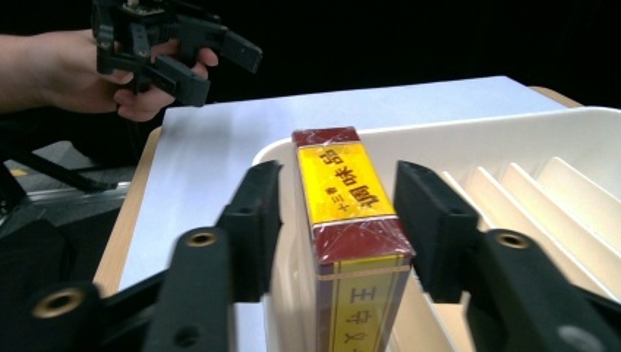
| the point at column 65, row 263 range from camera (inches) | 11.3 |
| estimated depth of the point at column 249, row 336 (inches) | 7.2 |
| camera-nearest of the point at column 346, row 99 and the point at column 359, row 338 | point at column 359, row 338 |
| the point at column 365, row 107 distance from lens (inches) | 15.8 |
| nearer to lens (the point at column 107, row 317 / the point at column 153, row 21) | point at column 107, row 317 |
